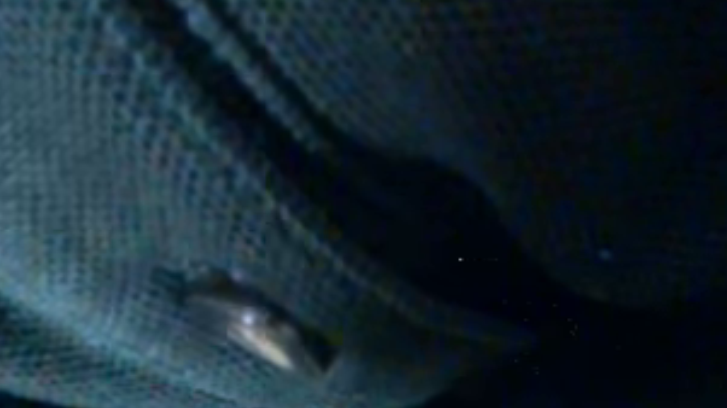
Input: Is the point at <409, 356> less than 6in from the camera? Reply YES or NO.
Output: YES
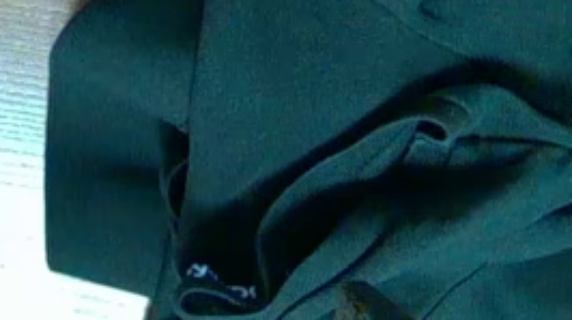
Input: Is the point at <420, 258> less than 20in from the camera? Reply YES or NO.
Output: YES
